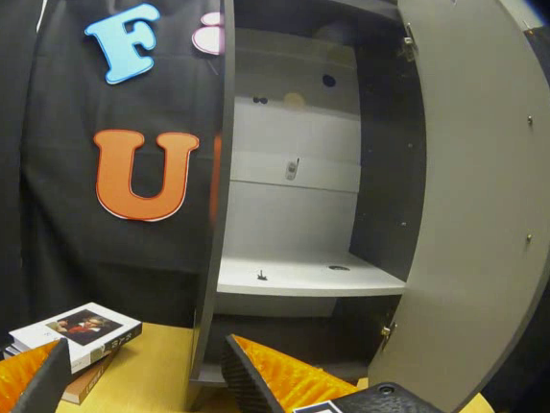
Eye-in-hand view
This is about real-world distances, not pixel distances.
(1) What's the length of the vector from the spot at pixel (161, 16) to the spot at pixel (150, 14)? Round it.
Solution: 0.04 m
(2) Would the spot at pixel (339, 388) be farther from the viewpoint than the spot at pixel (411, 220)? Yes or no?
Solution: no
(3) Depth of the spot at pixel (150, 14) from the viewer? Round it.
Solution: 0.77 m
(4) the depth at the spot at pixel (161, 16)? Round it.
Solution: 0.78 m
